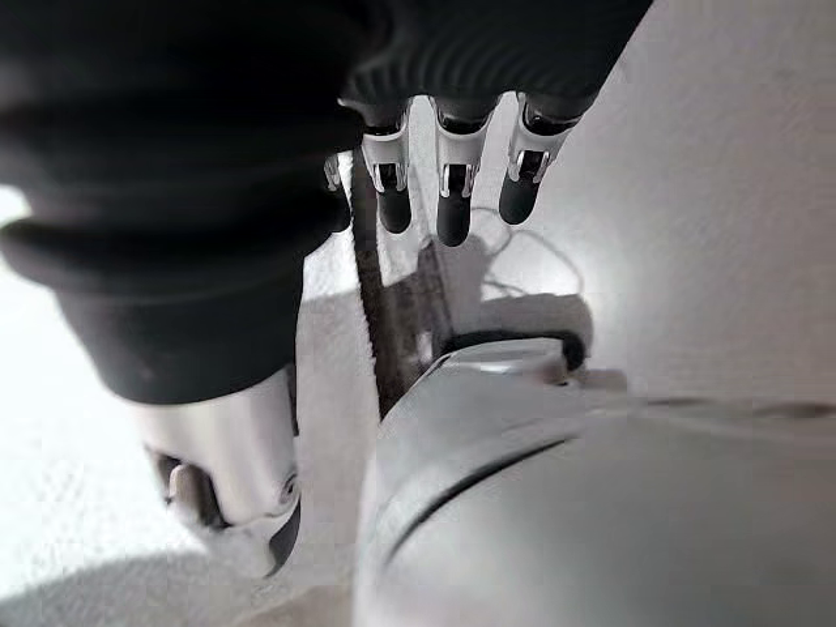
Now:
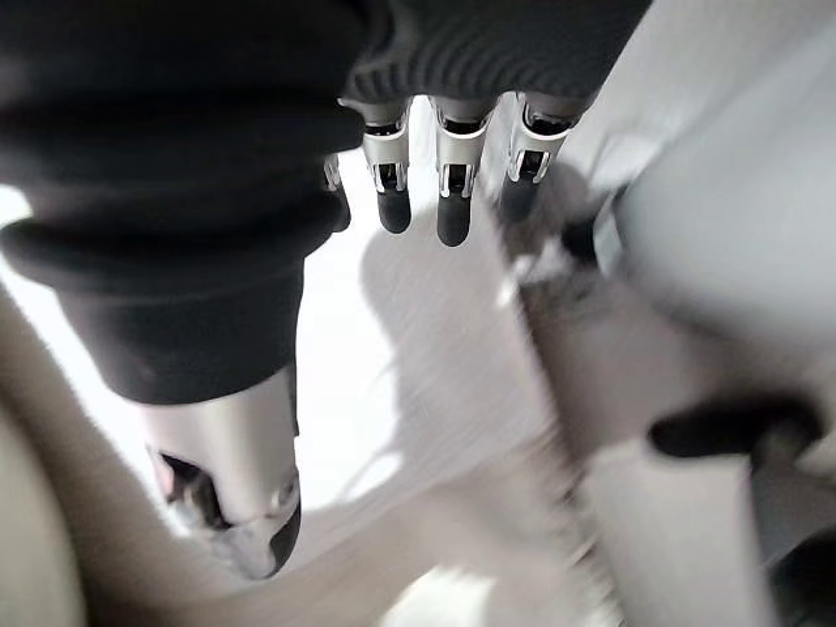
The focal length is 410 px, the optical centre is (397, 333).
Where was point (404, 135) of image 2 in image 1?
on the gripper
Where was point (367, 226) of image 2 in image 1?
hidden
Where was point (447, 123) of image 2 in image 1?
on the gripper
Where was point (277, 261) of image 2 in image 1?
on the gripper
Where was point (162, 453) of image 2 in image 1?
on the gripper
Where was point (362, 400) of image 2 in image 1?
hidden
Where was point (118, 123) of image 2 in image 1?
on the gripper
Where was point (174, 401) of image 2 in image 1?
on the gripper
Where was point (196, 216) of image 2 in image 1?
on the gripper
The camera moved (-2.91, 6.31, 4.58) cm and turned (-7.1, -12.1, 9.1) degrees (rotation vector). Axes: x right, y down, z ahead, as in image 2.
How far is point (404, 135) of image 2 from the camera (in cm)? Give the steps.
Same point in image 1: it moves with the camera, so can't triangulate
Depth by eye ≈ 14.8 cm
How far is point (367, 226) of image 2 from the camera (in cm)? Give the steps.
Same point in image 1: hidden, so can't triangulate
Depth by eye ≈ 34.8 cm
